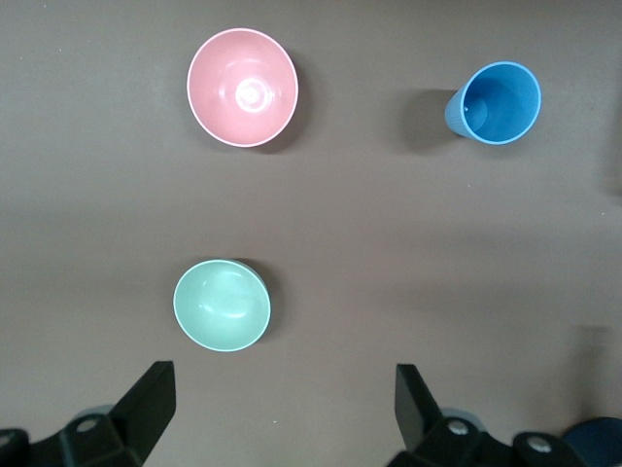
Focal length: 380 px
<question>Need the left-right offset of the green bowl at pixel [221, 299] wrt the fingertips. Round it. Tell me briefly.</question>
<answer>Should be 5 inches to the left.</answer>
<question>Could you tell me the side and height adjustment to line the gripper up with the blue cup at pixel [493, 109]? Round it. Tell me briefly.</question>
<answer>Shift it 9 inches to the right and 7 inches up.</answer>
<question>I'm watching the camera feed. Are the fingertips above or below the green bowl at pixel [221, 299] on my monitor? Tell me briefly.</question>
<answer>In the image, the fingertips are below the green bowl at pixel [221, 299].</answer>
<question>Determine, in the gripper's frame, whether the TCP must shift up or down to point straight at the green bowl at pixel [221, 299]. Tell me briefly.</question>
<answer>You'd move down.</answer>
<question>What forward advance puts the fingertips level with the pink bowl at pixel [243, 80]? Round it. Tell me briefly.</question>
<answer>Close to 14 inches.</answer>
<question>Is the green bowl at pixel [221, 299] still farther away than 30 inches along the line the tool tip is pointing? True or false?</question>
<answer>false</answer>
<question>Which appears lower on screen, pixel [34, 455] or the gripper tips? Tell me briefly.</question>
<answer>In the photo, pixel [34, 455] appears lower than the gripper tips.</answer>
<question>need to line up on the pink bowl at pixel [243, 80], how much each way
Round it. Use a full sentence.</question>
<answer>The offset is 3 inches to the left and 9 inches up.</answer>
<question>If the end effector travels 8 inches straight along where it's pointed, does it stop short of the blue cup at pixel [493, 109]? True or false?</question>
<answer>true</answer>
